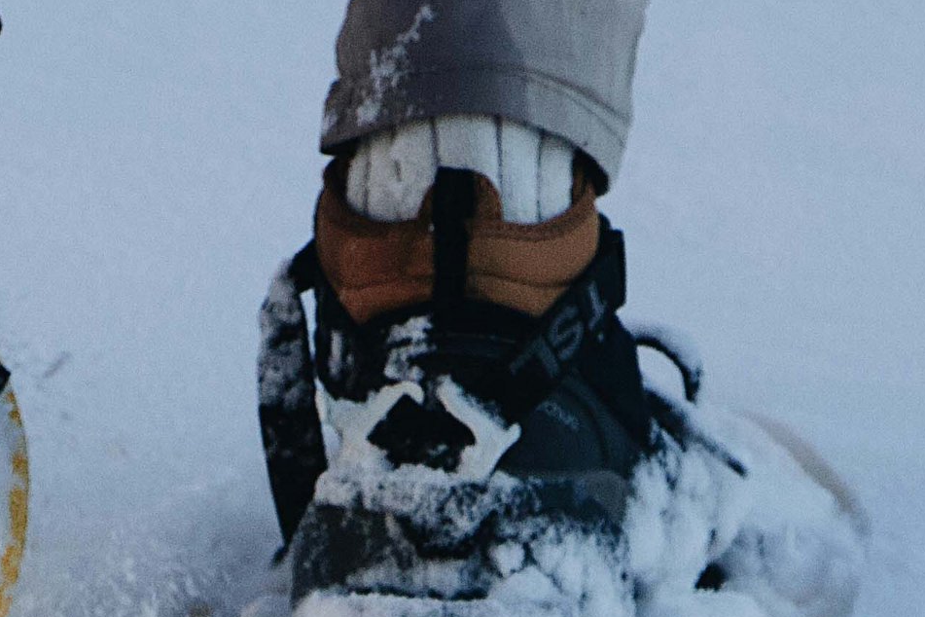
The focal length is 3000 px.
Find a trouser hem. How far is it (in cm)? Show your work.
Pixel: (476, 98)
Opposite edges: (330, 98), (625, 117)
Size in pixels = sqrt((625 - 330)^2 + (117 - 98)^2) = 296 px
True size: about 10.2 cm
Depth = focal length * true size / size in pixels = 3000 * 10.2 / 296 = 103.4 cm
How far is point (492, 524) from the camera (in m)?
1.005
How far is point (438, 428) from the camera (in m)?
1.012
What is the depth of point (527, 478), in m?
1.017
